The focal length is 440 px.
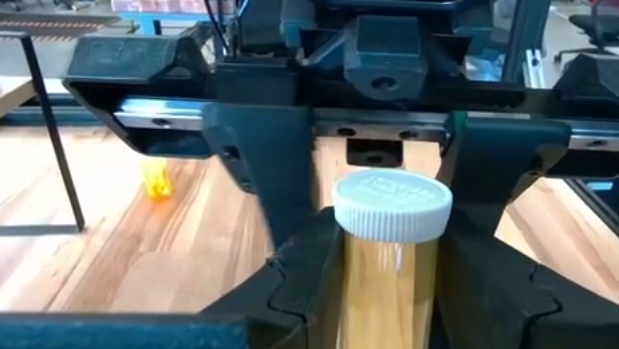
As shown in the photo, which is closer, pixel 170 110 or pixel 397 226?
pixel 397 226

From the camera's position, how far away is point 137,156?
0.553 m

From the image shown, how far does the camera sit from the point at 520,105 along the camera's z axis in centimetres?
12.7

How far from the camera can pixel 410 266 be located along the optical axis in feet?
0.300

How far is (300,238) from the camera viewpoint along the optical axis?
0.285ft

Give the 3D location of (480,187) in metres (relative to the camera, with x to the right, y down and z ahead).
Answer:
(0.051, 0.004, 0.126)

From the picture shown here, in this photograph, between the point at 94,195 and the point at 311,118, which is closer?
the point at 311,118

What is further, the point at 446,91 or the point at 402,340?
the point at 446,91

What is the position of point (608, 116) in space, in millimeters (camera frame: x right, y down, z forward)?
(89, -17, 119)

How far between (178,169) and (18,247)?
16.8cm

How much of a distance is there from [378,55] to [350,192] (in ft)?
0.138

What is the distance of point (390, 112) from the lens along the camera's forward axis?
0.415 feet

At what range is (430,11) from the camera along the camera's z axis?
0.124 m

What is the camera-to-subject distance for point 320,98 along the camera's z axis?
5.09 inches

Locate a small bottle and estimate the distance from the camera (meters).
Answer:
[385, 310], 0.095 meters

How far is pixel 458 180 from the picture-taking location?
124 mm

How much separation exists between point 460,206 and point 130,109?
0.102 metres

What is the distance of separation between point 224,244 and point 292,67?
303 mm
